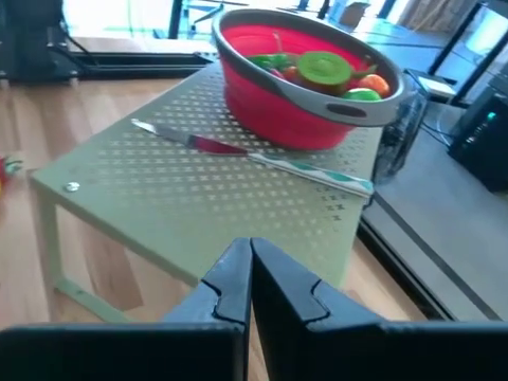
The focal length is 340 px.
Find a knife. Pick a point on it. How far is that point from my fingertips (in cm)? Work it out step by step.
Where the fingertips would meet: at (254, 248), depth ≈ 10.9 cm
Knife: at (333, 179), depth ≈ 31.6 cm
Ahead = object depth − fingertip depth = 31.6 − 10.9 = 20.7 cm
Right of the fingertips ≈ 9.3 cm
Down from the fingertips ≈ -2.9 cm
Straight-line distance = √(ahead² + right² + down²) = √(20.7² + 9.3² + (-2.9)²) = 22.9 cm
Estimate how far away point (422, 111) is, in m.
1.849
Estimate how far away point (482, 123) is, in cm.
243.0
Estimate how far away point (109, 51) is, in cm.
70.7
